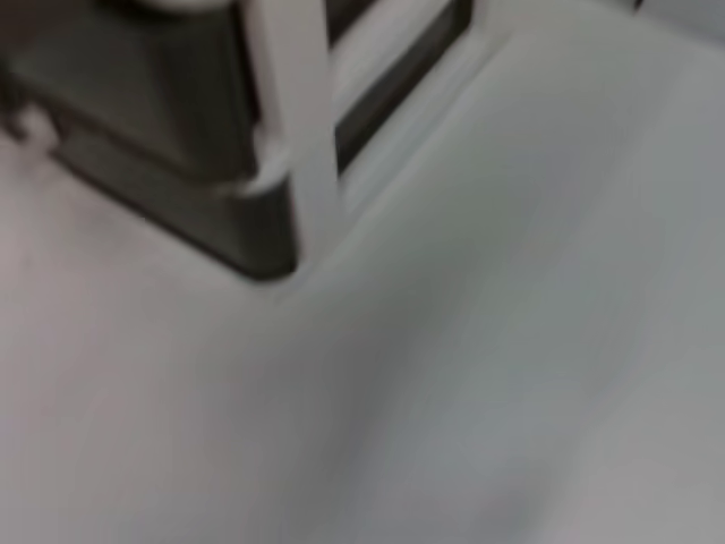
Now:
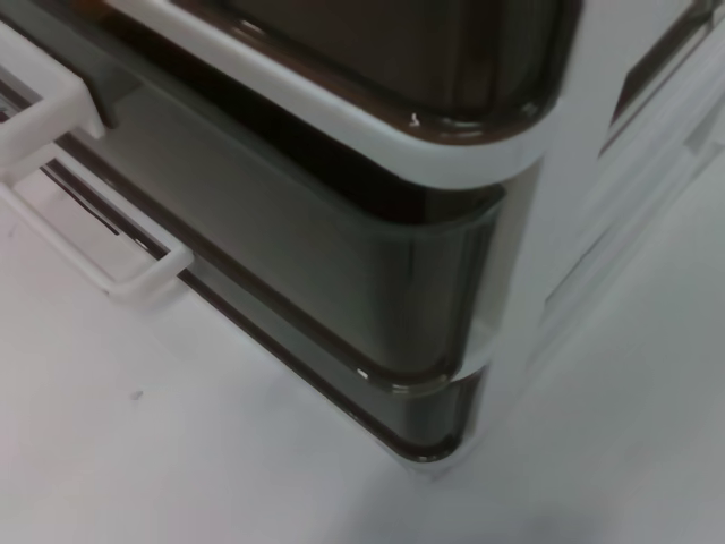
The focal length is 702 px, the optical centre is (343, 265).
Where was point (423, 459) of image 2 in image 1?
[265, 280]
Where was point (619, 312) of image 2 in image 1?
[426, 162]
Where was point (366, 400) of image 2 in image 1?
[211, 231]
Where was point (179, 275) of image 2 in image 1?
[52, 157]
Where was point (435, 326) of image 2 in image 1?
[222, 125]
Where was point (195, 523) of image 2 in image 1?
[82, 351]
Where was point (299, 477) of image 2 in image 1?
[169, 309]
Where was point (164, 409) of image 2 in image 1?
[49, 267]
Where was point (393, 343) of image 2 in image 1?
[196, 144]
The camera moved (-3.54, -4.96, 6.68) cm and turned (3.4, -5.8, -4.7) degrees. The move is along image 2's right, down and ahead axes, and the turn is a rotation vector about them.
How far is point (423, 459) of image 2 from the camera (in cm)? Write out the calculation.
In image 1: (265, 280)
Lens distortion: small
Corrected for the turn = (265, 280) rotated by (-3.4, 5.8, 4.7) degrees = (334, 318)
Parallax in y = 318 - 459 = -141 px
Pixels from centre = 318 - 265 = 53 px
Depth = (focal length * move down - pixels from centre * move ahead) / parallax = (702 * (-4.96) - 53 * 6.68) / (-141) = (-3481.92 - 354.04) / (-141) = -3835.96 / (-141) = 27.2 cm
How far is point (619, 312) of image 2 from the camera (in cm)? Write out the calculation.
In image 1: (426, 162)
Lens distortion: small
Corrected for the turn = (426, 162) rotated by (-3.4, 5.8, 4.7) degrees = (505, 213)
Parallax in x = 505 - 619 = -114 px
Pixels from centre = 505 - 343 = 162 px
Depth = (focal length * move right - pixels from centre * move ahead) / parallax = (702 * (-3.54) - 162 * 6.68) / (-114) = (-2485.08 - 1082.16) / (-114) = -3567.24 / (-114) = 31.3 cm
